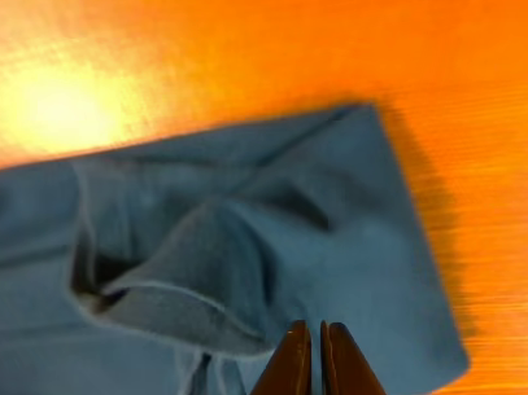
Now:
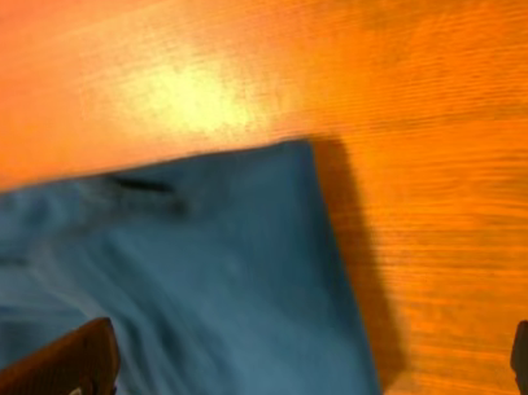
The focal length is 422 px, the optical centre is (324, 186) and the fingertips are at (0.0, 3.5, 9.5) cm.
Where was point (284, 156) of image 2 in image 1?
[357, 119]
